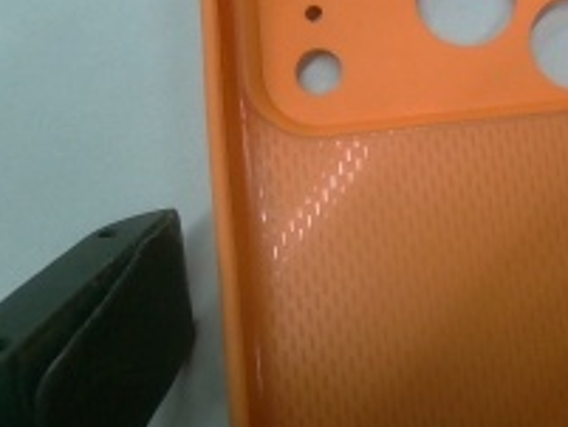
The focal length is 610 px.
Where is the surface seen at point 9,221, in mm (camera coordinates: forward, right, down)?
(109, -43, 1)

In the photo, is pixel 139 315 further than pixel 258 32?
No

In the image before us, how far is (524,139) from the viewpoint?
93 mm

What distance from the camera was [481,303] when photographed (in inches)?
3.60

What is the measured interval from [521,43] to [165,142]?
61mm

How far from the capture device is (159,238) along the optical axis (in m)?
0.084

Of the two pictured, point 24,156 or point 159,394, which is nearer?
point 159,394

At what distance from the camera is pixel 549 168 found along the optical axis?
0.301 feet

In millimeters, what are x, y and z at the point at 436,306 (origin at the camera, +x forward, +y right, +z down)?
(93, 24, 15)

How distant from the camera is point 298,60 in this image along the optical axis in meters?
0.102

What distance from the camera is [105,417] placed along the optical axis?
73 millimetres

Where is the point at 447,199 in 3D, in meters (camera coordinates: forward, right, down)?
(0.094, 0.026, -0.002)

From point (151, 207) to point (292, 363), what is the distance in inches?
1.34

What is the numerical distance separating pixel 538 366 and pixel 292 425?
38 millimetres

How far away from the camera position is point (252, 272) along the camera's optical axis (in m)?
0.095

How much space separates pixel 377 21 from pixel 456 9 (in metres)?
0.014

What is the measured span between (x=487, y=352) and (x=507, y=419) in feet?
0.034

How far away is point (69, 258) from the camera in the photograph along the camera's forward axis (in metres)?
0.080

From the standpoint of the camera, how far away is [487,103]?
0.095m

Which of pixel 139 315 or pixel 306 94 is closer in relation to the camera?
pixel 139 315
